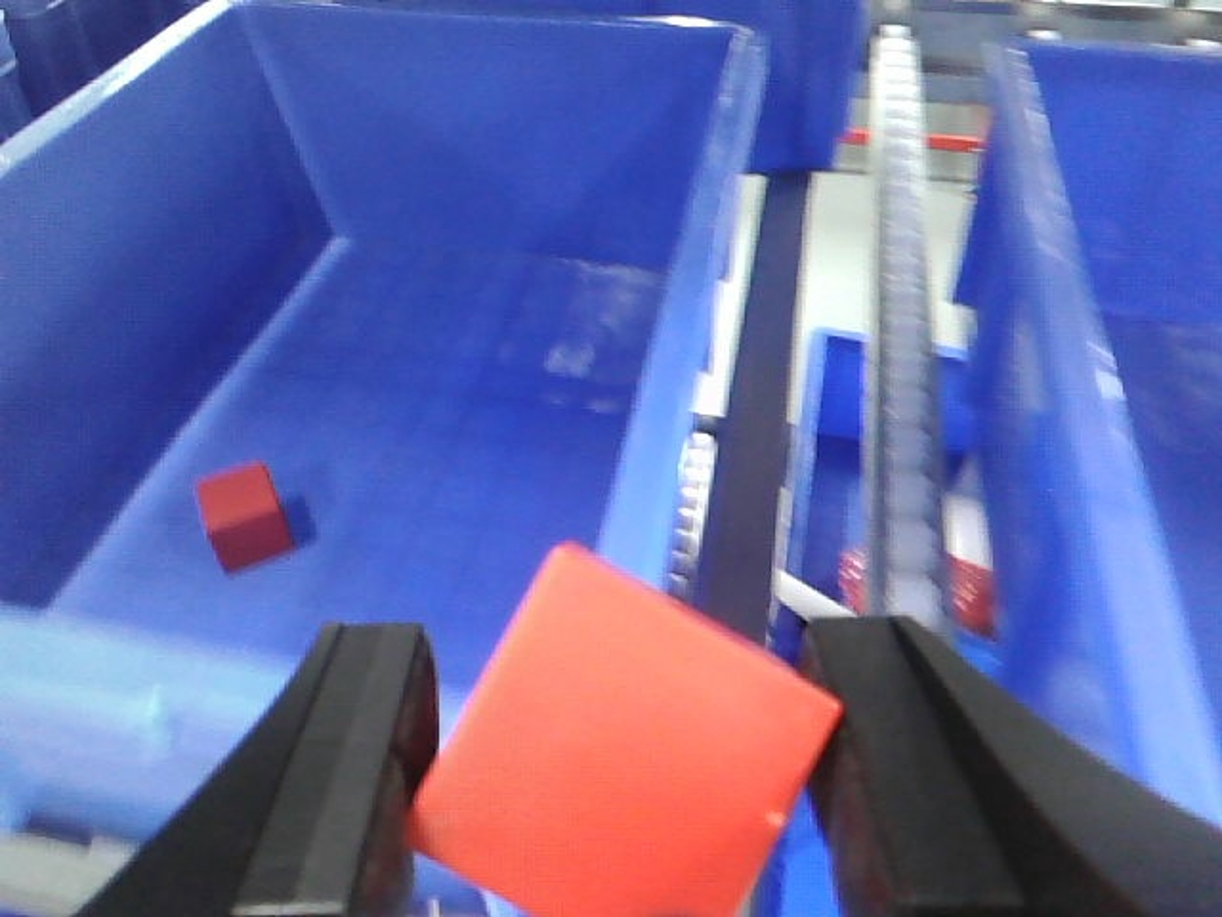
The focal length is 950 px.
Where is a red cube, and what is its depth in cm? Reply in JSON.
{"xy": [239, 505], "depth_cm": 46.8}
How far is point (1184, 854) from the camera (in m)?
0.067
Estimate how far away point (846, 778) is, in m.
0.093
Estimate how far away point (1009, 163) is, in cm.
45.2
